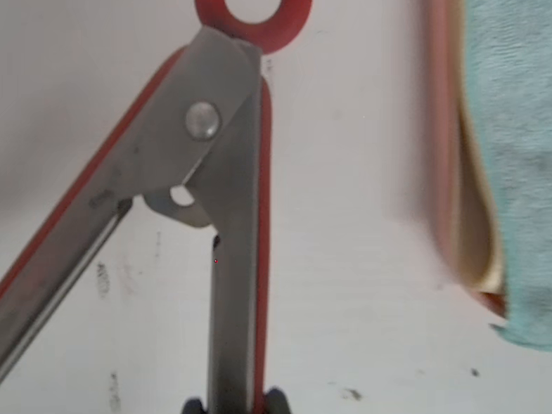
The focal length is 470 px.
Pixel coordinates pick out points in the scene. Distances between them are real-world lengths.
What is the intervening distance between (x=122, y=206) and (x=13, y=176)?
9.8 cm

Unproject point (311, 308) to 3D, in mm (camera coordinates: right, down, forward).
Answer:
(11, 33, 179)

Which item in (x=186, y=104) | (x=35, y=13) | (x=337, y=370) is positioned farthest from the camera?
(x=337, y=370)

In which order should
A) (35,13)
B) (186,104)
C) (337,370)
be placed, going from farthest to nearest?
(337,370) > (35,13) > (186,104)

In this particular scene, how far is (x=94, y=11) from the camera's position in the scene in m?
0.156

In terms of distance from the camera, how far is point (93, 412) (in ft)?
0.524

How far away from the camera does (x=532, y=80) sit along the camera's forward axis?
0.613 ft

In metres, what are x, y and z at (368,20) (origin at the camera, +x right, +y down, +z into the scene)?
(0.035, -0.069, 0.183)

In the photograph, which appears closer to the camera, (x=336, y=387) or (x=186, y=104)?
(x=186, y=104)

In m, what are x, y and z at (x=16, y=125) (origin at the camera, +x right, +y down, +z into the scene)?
(-0.088, -0.026, 0.150)

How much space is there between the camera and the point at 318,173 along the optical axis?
0.179m

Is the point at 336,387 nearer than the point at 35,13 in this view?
No

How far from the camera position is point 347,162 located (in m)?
0.181

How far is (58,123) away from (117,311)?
6.4 cm

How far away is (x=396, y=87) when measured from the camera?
0.186m

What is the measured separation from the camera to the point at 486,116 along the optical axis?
18.0cm

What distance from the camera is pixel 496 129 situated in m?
0.180

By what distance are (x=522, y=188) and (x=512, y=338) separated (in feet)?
0.156

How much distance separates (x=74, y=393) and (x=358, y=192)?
11.9cm

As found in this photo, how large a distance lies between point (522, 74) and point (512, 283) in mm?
73

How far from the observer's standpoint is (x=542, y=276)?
6.99 inches

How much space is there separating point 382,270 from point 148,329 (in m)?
0.087
